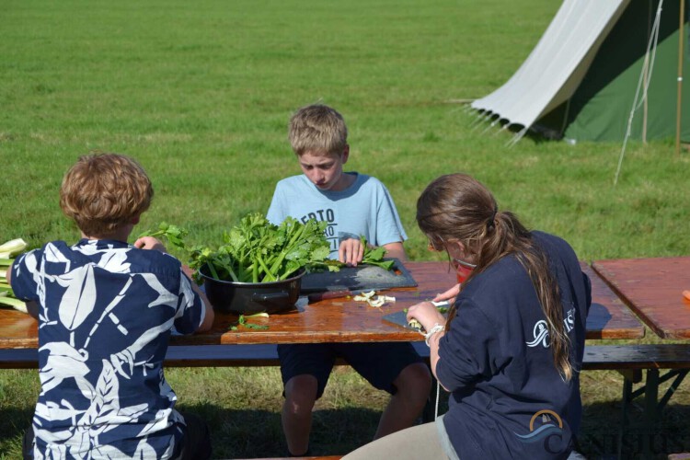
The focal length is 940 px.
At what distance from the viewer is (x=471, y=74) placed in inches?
760

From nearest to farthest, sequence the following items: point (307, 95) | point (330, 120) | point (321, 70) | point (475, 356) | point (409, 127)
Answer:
point (475, 356) → point (330, 120) → point (409, 127) → point (307, 95) → point (321, 70)

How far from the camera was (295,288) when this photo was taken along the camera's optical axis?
3.38 m

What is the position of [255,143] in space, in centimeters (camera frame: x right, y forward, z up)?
(-111, 1162, 107)

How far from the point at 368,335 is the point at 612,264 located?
4.59 ft

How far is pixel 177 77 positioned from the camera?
18.5m

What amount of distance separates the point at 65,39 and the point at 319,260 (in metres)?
22.2

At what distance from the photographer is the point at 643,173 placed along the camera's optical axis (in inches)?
389

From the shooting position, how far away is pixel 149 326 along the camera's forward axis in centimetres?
291

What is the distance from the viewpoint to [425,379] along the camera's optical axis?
3.76 metres

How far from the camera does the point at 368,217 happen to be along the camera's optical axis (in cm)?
444

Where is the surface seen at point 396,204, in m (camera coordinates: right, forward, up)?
(0.49, 8.76, 0.24)

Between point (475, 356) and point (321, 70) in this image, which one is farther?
point (321, 70)

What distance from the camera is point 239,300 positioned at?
3342 mm

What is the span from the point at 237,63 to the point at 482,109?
845 centimetres

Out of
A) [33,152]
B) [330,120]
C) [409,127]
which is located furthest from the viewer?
[409,127]

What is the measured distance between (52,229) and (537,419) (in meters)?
5.85

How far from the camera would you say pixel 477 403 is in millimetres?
2854

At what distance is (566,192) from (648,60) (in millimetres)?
2842

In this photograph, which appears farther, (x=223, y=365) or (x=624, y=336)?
(x=223, y=365)

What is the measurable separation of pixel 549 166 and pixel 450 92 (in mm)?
6770

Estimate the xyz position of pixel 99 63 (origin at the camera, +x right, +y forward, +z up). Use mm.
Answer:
(-5316, 20328, 3620)
